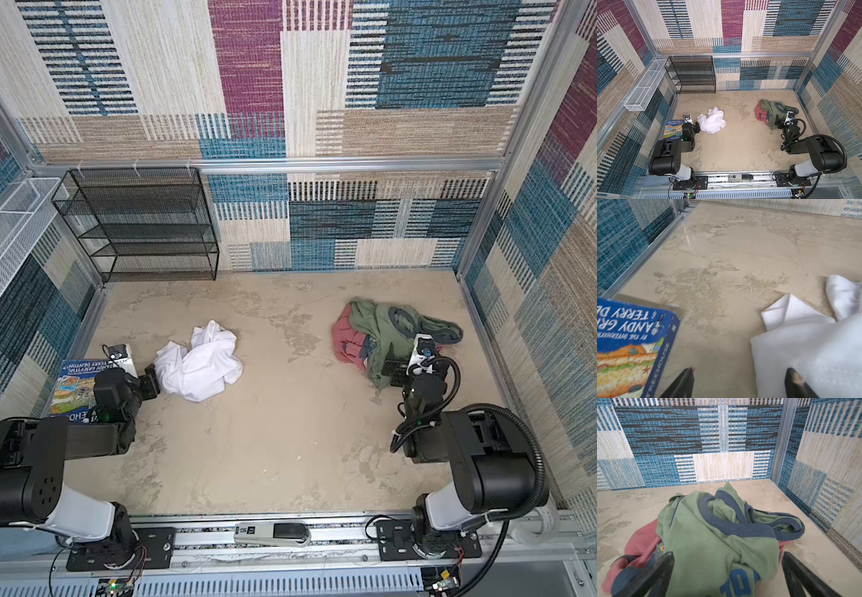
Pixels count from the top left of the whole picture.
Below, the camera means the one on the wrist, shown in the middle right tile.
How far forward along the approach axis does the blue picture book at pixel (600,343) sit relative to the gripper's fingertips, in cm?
about 3.9cm
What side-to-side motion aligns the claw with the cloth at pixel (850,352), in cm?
right by 7.2cm
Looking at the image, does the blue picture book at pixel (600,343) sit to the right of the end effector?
nope
